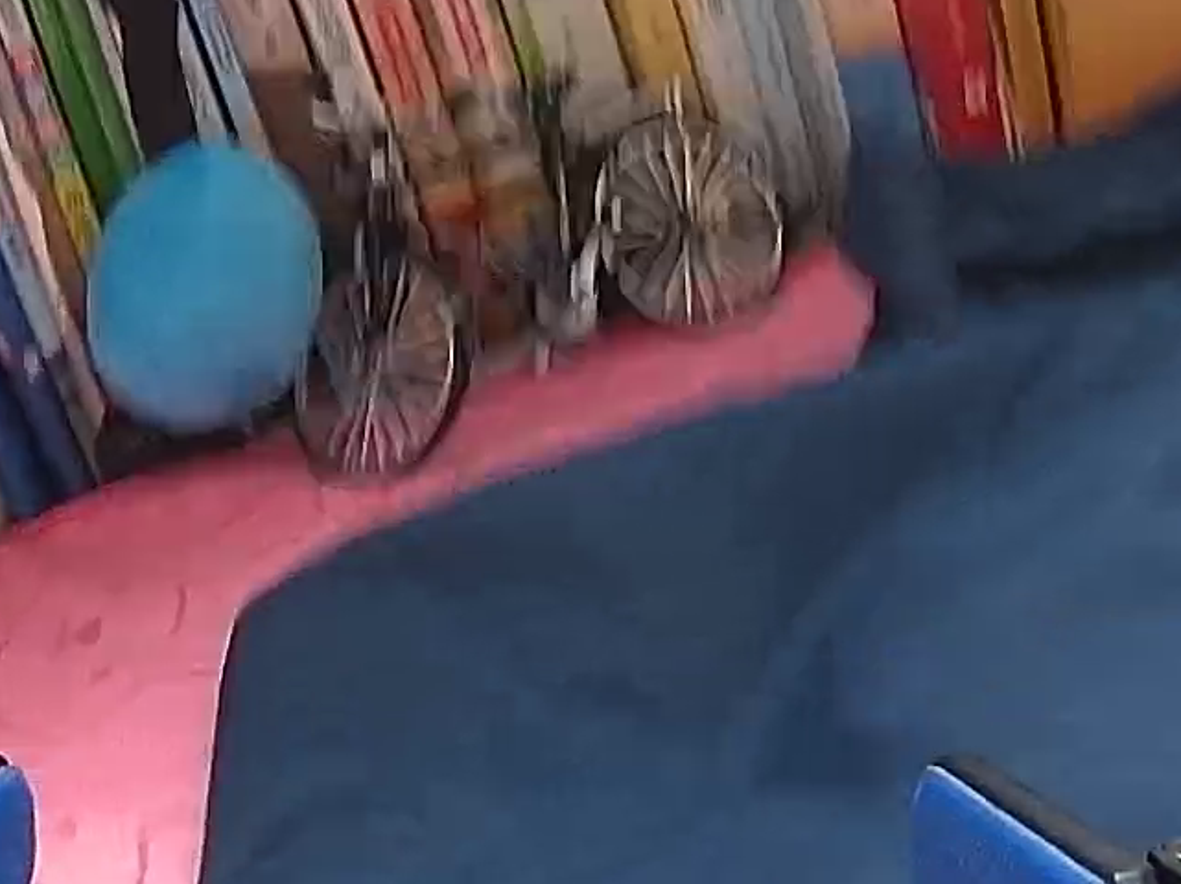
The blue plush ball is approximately 6.2 cm in width.
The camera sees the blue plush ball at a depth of 35.3 cm.
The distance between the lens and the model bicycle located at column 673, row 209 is 40.4 cm.
